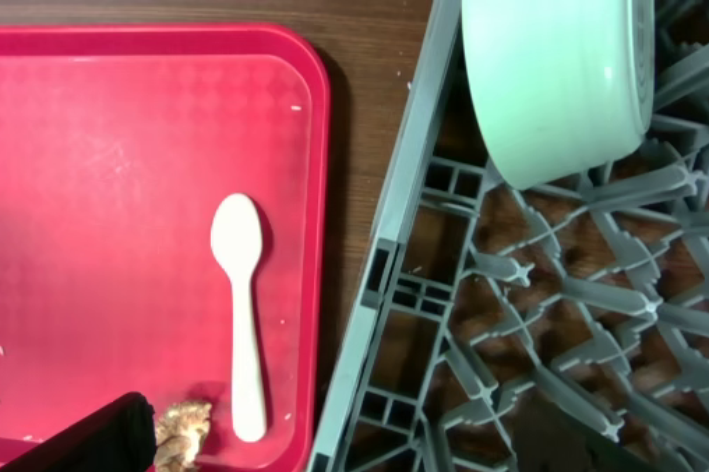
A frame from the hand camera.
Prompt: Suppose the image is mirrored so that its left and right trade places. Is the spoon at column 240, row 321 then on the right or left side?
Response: right

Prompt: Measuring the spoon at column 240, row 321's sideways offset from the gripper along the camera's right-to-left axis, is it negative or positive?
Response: positive

